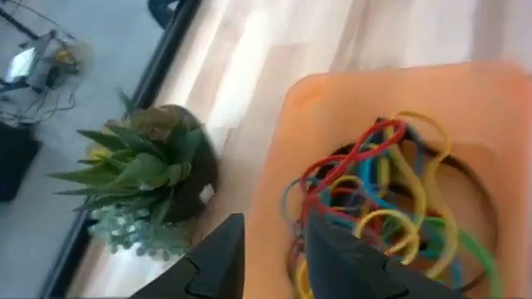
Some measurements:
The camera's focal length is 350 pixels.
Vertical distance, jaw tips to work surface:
134 mm
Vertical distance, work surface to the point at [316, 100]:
52 mm
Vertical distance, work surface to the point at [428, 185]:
31 mm
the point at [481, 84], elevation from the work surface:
57 mm
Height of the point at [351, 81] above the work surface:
60 mm
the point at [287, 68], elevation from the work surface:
0 mm
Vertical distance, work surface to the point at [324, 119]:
38 mm
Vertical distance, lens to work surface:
231 mm
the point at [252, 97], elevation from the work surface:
0 mm
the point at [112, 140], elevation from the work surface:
109 mm
